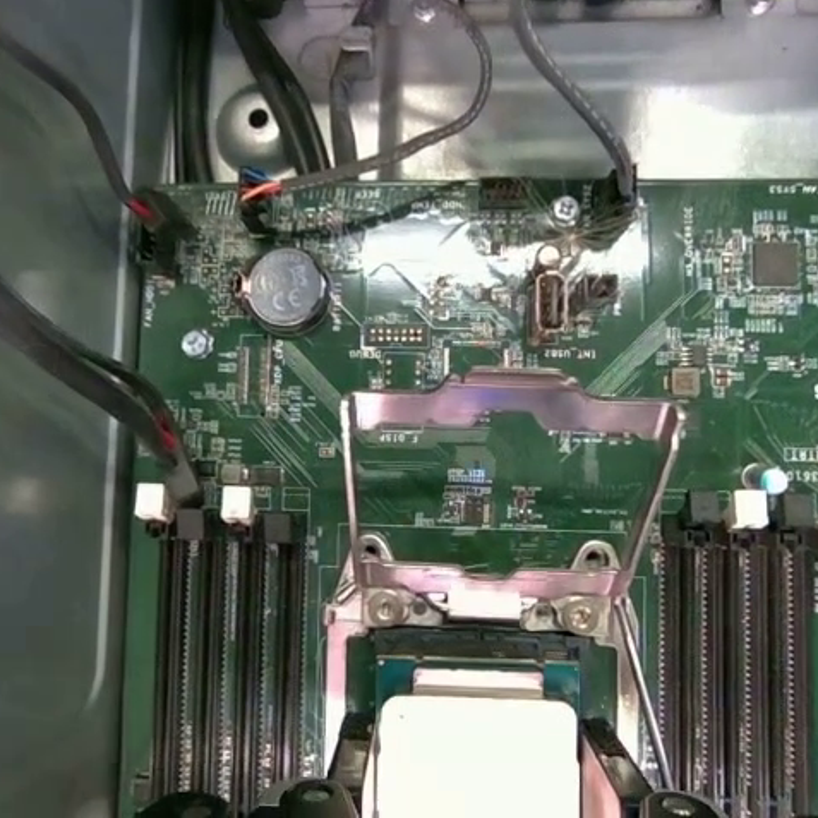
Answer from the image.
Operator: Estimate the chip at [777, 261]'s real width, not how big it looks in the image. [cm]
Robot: Approximately 1cm
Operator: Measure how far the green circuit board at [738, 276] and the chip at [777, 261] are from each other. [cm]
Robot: Approximately 1cm
